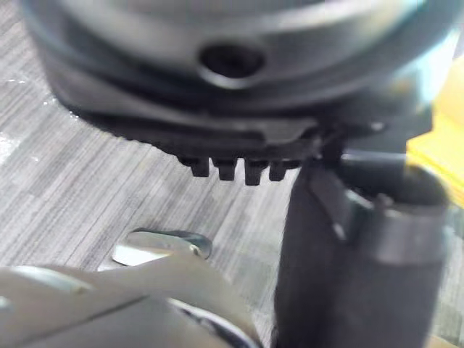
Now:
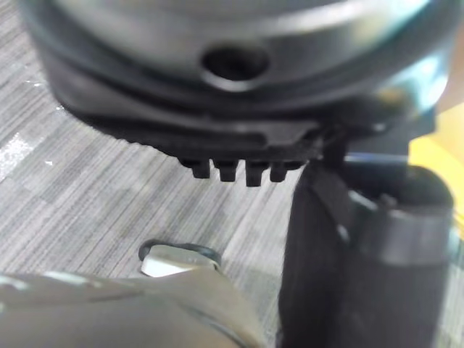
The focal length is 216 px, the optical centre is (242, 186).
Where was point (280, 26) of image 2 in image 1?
moved
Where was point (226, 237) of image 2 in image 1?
[216, 222]
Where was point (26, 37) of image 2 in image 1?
[9, 38]
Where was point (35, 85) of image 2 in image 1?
[19, 83]
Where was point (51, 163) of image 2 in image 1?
[36, 158]
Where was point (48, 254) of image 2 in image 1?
[38, 246]
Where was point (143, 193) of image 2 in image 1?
[129, 183]
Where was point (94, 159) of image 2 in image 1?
[78, 151]
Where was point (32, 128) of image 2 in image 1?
[16, 125]
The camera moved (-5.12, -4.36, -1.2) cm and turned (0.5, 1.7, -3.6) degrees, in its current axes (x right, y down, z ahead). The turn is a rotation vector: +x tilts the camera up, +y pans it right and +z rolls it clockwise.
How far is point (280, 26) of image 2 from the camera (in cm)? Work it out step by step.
Match in image 1: it moved, so can't triangulate
Estimated depth ~ 3.5 cm
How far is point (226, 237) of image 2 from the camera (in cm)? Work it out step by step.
Match in image 1: (216, 222)
Lens distortion: small
With the camera's turn undone = (216, 222) rotated by (-0.5, -1.7, 3.6) degrees = (207, 222)
Disparity in x = 207 - 226 = -19 px
Pixels from centre = 207 - 242 = -35 px
Depth = (focal length * move right - pixels from centre * move ahead) / disparity = (216 * (-5.12) - (-35) * (-1.2)) / (-19) = (-1105.92 - 42) / (-19) = -1147.92 / (-19) = 60.4 cm
